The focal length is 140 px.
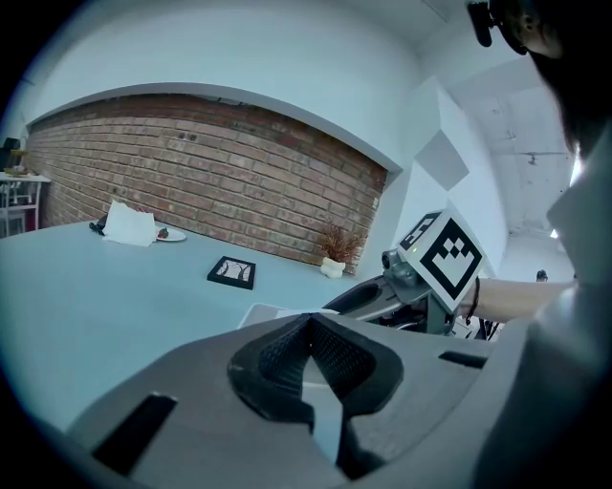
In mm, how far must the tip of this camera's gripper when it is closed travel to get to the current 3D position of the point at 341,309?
86

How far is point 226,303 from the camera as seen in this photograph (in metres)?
0.254

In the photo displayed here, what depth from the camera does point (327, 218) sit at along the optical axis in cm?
74.5

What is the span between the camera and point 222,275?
32.8 centimetres

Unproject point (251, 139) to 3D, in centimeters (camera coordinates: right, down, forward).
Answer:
(-26.0, -49.4, 57.5)

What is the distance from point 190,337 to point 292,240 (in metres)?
0.599

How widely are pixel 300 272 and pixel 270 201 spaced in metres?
0.362

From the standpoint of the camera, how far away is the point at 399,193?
26.34 inches

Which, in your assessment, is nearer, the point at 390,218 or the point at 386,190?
the point at 390,218

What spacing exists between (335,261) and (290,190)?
0.395 m

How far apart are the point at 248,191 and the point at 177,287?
0.516 meters

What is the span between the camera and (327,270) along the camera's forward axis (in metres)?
0.641

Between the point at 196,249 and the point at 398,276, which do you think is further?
the point at 196,249

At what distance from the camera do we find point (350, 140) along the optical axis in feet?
1.984

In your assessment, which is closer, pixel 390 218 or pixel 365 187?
pixel 390 218

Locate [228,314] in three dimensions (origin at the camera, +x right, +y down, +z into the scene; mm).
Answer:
(-141, 128, 226)

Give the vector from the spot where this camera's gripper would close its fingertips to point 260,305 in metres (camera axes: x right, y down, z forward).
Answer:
(-0.079, 0.041, 0.096)

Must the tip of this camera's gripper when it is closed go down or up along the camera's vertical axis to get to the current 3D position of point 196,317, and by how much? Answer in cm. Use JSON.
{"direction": "down", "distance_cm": 6.7}

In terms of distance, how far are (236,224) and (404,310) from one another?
0.689 meters

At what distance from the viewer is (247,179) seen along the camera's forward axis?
61.0 cm

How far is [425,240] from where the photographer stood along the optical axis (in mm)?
102

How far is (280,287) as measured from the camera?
40.6cm

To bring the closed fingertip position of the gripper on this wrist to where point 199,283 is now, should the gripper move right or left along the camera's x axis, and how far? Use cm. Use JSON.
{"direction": "left", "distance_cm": 24.8}

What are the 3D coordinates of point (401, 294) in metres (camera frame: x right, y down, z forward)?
(0.087, 0.047, 0.116)

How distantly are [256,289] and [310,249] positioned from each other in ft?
1.444

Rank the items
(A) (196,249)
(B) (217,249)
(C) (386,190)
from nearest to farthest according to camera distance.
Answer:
(A) (196,249), (B) (217,249), (C) (386,190)

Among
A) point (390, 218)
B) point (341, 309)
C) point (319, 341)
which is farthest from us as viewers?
point (390, 218)
